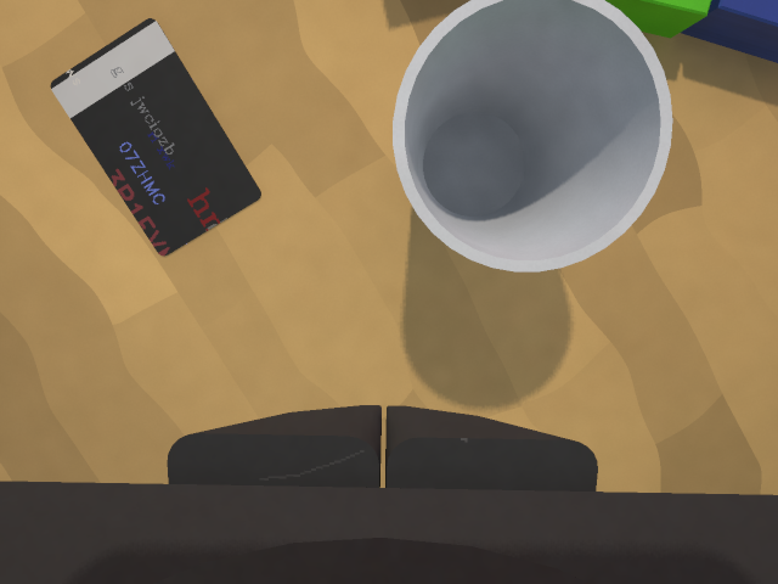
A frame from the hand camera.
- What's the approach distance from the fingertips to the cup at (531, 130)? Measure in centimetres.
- 9.8 cm
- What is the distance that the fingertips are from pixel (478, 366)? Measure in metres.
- 0.124 m
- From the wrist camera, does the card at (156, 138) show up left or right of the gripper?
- left
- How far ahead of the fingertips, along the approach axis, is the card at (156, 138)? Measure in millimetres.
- 116 mm
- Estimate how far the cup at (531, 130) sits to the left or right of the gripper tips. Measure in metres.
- 0.058 m to the right
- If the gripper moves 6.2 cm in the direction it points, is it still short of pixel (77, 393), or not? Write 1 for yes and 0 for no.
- 1
